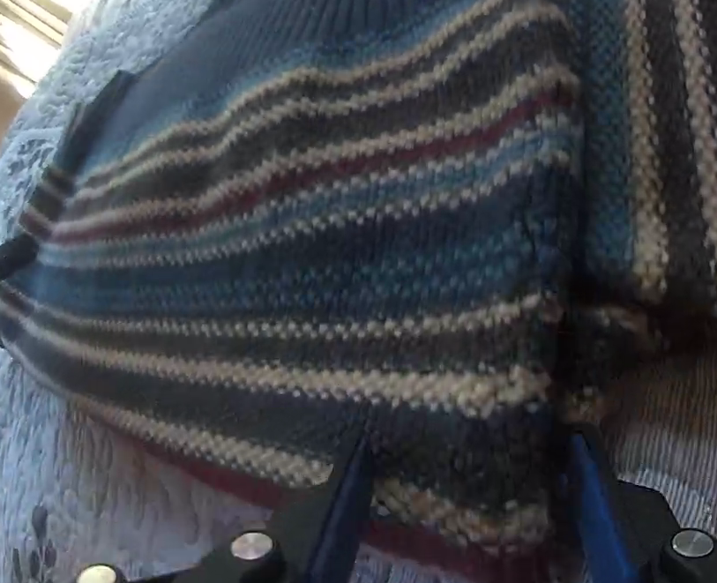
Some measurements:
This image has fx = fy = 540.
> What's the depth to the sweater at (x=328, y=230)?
The camera is 6.9 inches from the sweater at (x=328, y=230).
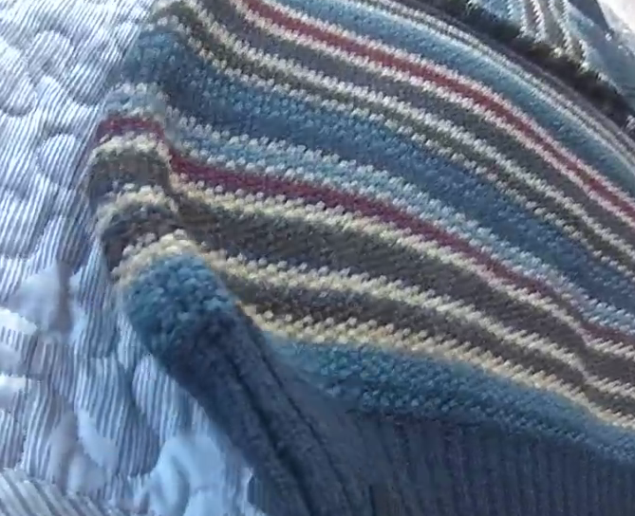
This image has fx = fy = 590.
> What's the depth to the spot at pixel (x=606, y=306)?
The camera is 11.1 inches from the spot at pixel (x=606, y=306).
